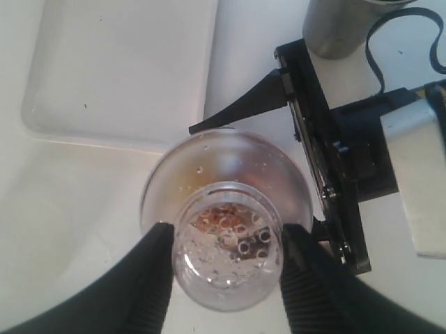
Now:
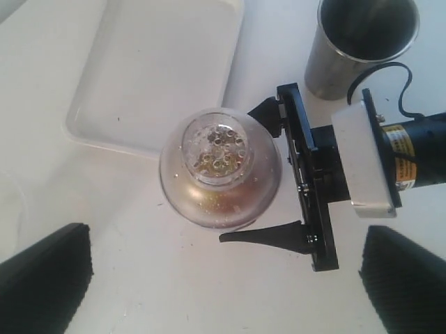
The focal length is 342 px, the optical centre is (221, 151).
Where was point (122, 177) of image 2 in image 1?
[97, 174]
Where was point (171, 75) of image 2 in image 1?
[142, 46]
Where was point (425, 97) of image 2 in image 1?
[445, 44]
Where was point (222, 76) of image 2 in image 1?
[204, 42]
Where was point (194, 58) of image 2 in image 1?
[167, 23]
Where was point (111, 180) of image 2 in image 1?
[85, 180]
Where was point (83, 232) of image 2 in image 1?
on the gripper
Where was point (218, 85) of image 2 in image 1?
[200, 53]
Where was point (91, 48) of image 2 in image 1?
[42, 22]
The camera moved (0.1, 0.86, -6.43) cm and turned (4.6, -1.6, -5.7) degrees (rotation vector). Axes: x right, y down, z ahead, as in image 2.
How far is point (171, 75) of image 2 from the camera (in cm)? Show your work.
In image 1: (142, 46)
Lens distortion: small
Corrected for the turn = (142, 46) rotated by (-4.6, 1.6, 5.7) degrees = (163, 69)
Parallax in x = 163 - 171 = -8 px, too small to triangulate
Depth by eye ≈ 43.8 cm
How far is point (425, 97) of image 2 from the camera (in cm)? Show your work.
In image 1: (445, 44)
Lens distortion: small
Corrected for the turn = (445, 44) rotated by (-4.6, 1.6, 5.7) degrees = (463, 95)
Parallax in x = 463 - 425 = 38 px
Pixels from centre = 463 - 221 = 242 px
Depth = (focal length · move right - pixels from centre · move ahead) / parallax = (342 · 0.1 - 242 · (-6.43)) / 38 = (34.2 - (-1556.06)) / 38 = 1590.26 / 38 = 41.8 cm
